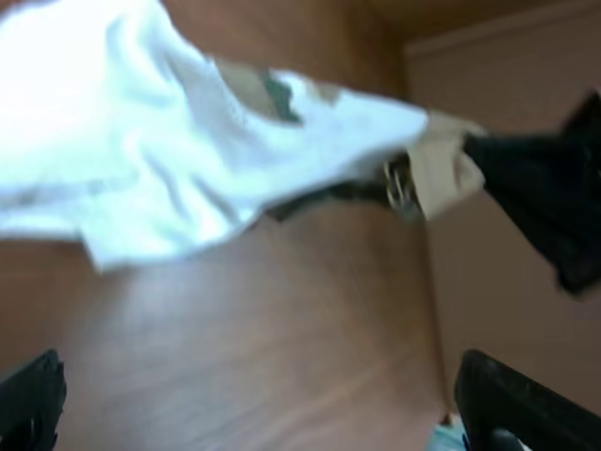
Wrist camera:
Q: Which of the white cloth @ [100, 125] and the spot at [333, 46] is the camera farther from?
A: The spot at [333, 46]
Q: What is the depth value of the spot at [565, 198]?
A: About 0.226 m
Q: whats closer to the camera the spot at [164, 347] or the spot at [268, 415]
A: The spot at [164, 347]
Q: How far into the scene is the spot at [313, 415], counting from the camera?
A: About 0.402 m
